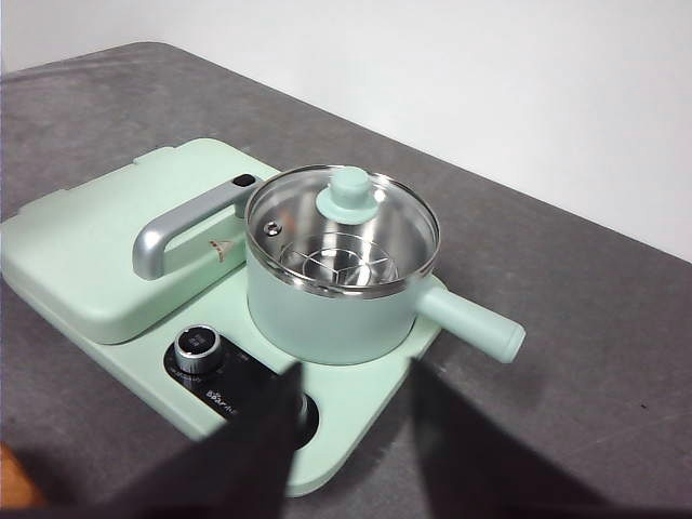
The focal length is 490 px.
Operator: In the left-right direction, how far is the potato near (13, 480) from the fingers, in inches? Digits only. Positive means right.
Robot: -8.4
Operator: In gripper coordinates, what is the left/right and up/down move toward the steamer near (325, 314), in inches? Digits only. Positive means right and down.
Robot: [-0.8, 3.6]
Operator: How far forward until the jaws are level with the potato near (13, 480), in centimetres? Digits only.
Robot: 12.8
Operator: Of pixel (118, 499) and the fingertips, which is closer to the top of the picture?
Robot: the fingertips
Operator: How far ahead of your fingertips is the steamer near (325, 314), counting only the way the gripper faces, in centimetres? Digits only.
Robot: 20.7
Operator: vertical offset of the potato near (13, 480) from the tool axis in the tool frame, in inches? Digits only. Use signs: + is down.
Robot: 6.6
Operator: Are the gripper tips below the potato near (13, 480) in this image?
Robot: no
